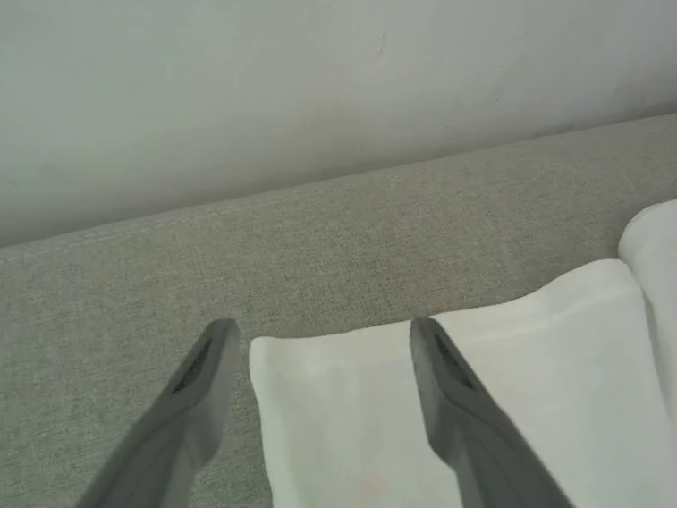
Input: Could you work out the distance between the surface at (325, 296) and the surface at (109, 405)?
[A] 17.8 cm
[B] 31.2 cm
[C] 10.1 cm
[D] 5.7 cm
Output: C
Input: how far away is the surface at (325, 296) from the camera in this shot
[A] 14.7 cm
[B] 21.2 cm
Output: B
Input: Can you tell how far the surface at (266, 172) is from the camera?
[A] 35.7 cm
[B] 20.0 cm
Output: A
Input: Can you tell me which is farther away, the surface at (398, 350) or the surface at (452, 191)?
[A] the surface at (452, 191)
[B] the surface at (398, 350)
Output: A
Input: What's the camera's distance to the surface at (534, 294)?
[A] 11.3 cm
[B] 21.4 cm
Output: B
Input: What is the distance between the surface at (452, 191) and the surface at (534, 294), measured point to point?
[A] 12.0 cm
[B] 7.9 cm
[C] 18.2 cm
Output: B
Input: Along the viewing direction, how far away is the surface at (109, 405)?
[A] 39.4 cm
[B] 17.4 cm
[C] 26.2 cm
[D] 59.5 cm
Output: B
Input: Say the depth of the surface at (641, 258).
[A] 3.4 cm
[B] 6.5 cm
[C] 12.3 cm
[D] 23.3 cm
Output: D
